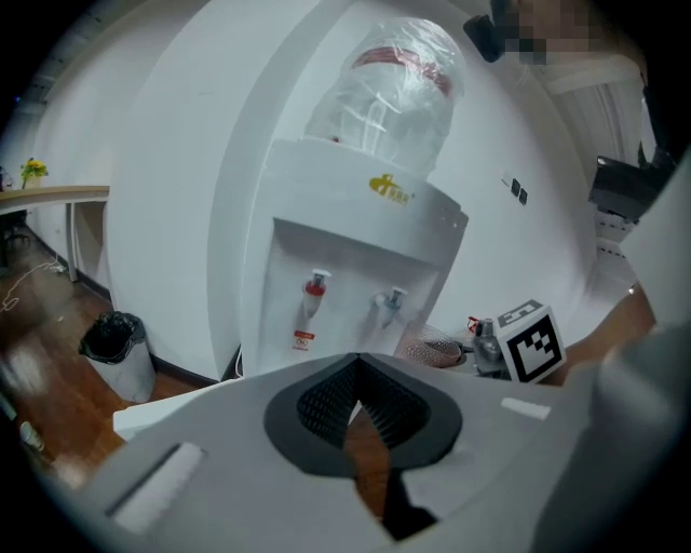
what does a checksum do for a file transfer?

It lets the receiver check that the data wasn't corrupted along the way.

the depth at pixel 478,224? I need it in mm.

722 millimeters

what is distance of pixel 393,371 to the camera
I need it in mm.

81 millimeters

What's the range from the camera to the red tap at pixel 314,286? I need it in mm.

189 millimeters

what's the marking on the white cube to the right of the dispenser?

It has a black and white square fiducial-style pattern on its faces.

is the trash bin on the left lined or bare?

Lined with a black bag

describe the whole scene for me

A white water dispenser stands against a white wall, seen through a fisheye lens with gripper jaws in the foreground. A lined trash bin and part of a table with yellow flowers are on the left over a dark wood floor. On the right there's a cube with printed markers, and part of a person is at the top right.

